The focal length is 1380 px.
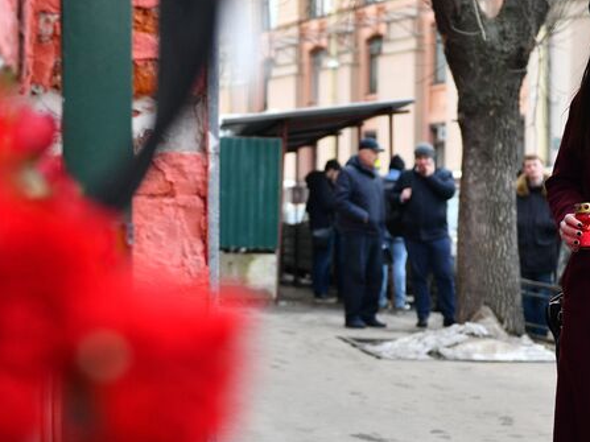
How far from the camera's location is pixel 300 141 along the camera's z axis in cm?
2284

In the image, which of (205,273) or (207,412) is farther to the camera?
(205,273)

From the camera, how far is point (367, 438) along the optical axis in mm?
7248

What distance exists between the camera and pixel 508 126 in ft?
39.3

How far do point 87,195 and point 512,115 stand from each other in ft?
36.3

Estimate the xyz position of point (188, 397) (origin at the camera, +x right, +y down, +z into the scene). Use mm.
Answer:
(-66, 109, 857)

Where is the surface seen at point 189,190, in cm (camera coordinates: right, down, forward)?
(-28, -8, 372)

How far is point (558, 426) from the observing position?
3982 mm

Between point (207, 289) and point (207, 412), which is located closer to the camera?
point (207, 412)

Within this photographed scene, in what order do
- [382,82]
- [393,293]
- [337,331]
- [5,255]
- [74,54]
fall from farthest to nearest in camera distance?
[382,82], [393,293], [337,331], [74,54], [5,255]

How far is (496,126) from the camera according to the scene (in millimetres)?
11940

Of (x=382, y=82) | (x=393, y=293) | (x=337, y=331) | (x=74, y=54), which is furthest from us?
(x=382, y=82)

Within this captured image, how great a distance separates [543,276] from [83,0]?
1121cm

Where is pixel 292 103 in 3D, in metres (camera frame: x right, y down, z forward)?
(-0.08, -3.73, 44.05)

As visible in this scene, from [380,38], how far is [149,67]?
35.9m

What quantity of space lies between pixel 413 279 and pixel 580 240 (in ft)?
34.2

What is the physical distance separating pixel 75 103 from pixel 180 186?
0.85 meters

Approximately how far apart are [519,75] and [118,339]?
11269 mm

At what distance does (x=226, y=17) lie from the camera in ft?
3.35

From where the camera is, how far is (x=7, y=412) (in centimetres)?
81

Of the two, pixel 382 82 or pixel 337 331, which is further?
pixel 382 82

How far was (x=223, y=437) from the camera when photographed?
38.2 inches

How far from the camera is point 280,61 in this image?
4408 cm
